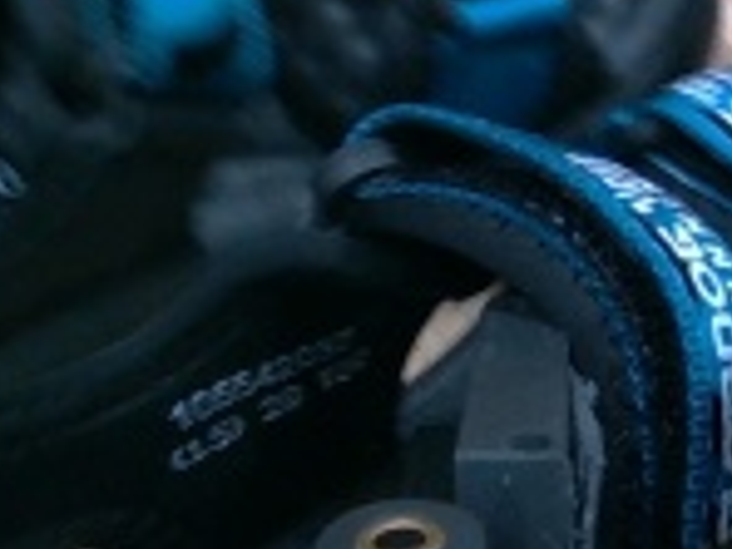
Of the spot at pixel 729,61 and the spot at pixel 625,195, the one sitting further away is the spot at pixel 729,61.
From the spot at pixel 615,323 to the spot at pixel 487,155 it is 2.6 cm.
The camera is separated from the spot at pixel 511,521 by 7.2 cm.
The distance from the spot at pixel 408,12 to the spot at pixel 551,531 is 10.3 cm.
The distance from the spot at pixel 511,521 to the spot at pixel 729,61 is 16.9 cm.
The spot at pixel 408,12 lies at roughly 15.8 cm from the camera.
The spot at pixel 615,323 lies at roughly 8.8 cm from the camera.
